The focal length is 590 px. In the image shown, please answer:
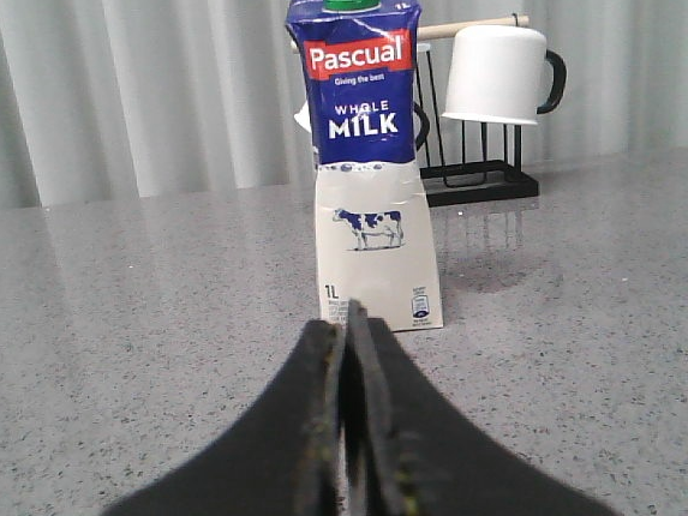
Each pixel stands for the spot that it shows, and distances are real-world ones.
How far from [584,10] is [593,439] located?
643 mm

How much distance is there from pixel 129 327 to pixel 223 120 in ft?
1.37

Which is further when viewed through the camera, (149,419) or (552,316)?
(552,316)

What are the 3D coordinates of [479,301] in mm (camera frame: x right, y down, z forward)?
(90, 29, 396)

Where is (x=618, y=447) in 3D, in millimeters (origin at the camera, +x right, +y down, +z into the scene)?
(115, 79, 254)

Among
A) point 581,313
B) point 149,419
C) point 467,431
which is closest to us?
point 467,431

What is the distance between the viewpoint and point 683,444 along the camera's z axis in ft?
0.82

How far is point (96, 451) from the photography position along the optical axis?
11.26 inches

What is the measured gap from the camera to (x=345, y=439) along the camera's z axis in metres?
0.12

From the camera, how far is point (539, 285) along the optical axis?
0.41 m

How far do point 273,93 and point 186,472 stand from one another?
2.426 feet

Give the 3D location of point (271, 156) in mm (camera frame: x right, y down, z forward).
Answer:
(-97, -137, 785)

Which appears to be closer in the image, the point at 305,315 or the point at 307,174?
the point at 305,315

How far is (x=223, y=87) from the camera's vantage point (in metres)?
0.74

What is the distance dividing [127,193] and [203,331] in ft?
1.56

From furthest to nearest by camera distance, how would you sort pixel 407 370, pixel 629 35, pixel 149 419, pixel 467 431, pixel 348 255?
pixel 629 35, pixel 348 255, pixel 149 419, pixel 407 370, pixel 467 431

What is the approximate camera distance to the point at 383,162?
0.32 meters

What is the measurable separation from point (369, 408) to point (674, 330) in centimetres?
31.1

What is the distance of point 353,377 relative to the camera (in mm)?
107

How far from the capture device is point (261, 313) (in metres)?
0.41

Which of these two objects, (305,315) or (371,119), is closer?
(371,119)

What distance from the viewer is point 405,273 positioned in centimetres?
34.6

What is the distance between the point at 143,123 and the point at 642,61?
0.65 m
